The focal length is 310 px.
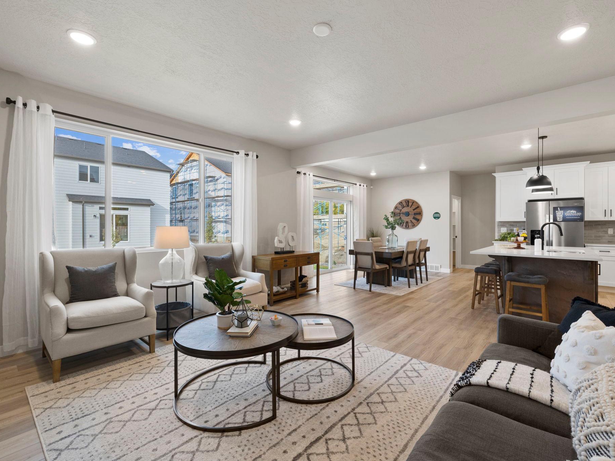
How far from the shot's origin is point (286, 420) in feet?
6.26

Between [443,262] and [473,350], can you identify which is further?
[443,262]

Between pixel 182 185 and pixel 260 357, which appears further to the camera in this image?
pixel 182 185

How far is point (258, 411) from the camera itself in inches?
78.9

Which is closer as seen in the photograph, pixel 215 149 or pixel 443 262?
pixel 215 149

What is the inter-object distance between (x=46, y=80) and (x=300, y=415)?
3886mm

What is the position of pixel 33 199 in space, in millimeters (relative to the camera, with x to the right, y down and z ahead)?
(-2643, -297, 3034)

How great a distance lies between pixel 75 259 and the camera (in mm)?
3097

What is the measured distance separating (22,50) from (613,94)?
5238 millimetres

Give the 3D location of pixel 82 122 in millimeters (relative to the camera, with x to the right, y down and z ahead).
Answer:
(-2471, -1189, 3437)

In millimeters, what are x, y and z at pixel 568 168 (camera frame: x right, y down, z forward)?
(4997, -1185, 5682)

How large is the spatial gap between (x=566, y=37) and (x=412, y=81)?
46.2 inches

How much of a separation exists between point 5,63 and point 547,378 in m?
4.66

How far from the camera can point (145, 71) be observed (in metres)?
2.88

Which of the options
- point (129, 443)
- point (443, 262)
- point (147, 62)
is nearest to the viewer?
point (129, 443)

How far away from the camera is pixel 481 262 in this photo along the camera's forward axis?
313 inches

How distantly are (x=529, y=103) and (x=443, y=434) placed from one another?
3.52 m

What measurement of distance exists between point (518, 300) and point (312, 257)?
3.07 m

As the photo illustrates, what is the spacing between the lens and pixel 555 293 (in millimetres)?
3543

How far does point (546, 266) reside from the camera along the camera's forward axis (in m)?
3.61

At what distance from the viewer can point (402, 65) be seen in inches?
106

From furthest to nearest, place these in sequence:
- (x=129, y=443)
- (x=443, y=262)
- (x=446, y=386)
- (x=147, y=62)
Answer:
(x=443, y=262)
(x=147, y=62)
(x=446, y=386)
(x=129, y=443)

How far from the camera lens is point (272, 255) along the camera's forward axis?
16.5 feet
